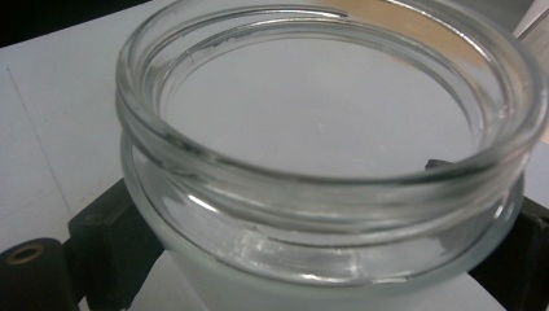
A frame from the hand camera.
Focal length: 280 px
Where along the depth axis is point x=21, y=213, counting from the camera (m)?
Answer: Somewhere near 0.184m.
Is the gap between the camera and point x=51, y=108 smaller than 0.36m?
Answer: Yes.
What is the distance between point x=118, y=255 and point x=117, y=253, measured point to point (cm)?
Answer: My estimate is 0.1cm.
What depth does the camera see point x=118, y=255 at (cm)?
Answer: Roughly 6.4cm from the viewpoint.
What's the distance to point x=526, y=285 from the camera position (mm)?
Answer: 65mm.
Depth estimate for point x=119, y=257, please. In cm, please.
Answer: I'd say 6.4cm.
